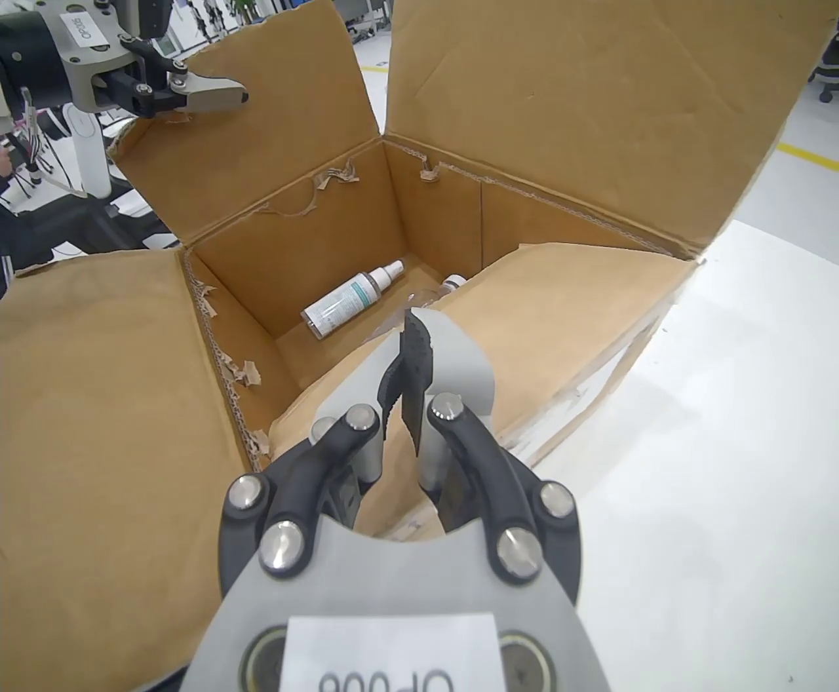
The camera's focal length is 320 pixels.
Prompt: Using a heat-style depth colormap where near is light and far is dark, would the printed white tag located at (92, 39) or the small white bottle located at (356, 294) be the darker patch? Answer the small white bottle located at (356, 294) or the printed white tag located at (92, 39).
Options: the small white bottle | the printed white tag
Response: the small white bottle

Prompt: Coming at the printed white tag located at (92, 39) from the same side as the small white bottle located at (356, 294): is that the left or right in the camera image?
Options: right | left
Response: right

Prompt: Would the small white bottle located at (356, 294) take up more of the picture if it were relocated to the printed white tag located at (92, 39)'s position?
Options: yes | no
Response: yes

